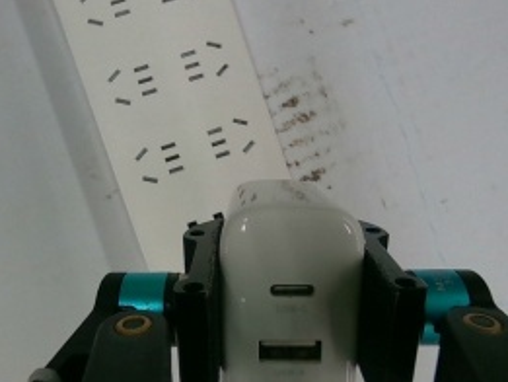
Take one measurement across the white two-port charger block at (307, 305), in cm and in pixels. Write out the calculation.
Real size ≈ 2.8 cm
Endpoints: (224, 305), (357, 305)
Size in the image = 357 - 224 = 133 px
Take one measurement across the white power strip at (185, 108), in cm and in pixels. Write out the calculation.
Real size ≈ 8.5 cm
Endpoints: (102, 138), (258, 82)
Size in the image = √((258 - 102)² + (138 - 82)²) = 166 px
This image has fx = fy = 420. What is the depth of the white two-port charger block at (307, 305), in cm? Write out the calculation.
Distance = focal length × real size / size in the image = 420 × 2.8 / 133 = 8.8 cm
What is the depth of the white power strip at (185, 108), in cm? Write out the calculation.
Distance = focal length × real size / size in the image = 420 × 8.5 / 166 = 21.5 cm
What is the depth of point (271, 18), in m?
0.250
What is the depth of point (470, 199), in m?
0.265
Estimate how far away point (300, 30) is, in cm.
25.2
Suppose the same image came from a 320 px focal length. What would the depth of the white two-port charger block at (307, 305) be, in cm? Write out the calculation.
Distance = focal length × real size / size in the image = 320 × 2.8 / 133 = 6.7 cm
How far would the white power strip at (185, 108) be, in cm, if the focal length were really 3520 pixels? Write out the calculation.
Distance = focal length × real size / size in the image = 3520 × 8.5 / 166 = 180.2 cm
